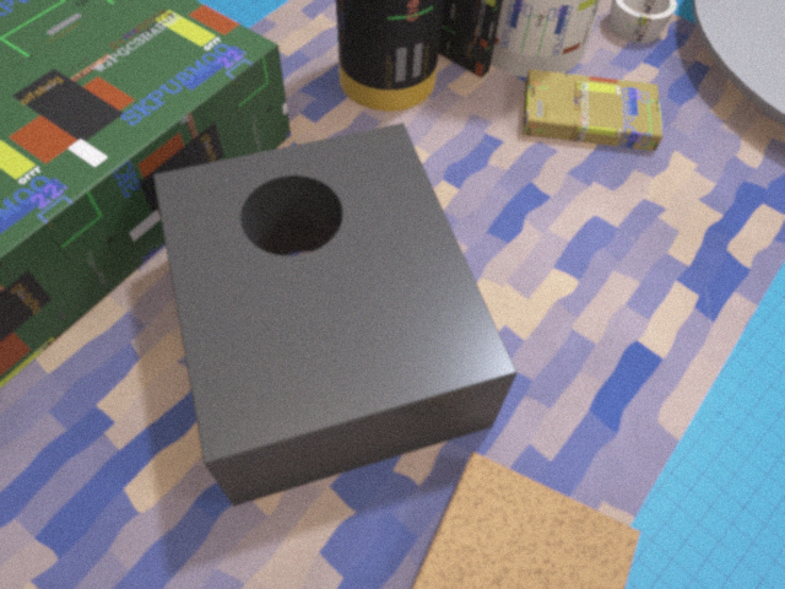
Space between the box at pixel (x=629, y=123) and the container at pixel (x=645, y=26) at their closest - 4.8 centimeters
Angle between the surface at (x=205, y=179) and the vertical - 90°
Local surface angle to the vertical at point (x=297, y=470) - 0°
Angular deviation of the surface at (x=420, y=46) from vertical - 0°
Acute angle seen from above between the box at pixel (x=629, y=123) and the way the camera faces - 85°
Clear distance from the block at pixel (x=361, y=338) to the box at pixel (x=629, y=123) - 8.2 centimeters
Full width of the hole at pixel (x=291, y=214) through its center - 4.0 centimeters
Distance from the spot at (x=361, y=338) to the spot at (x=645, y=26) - 28.5 centimeters
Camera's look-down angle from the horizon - 59°
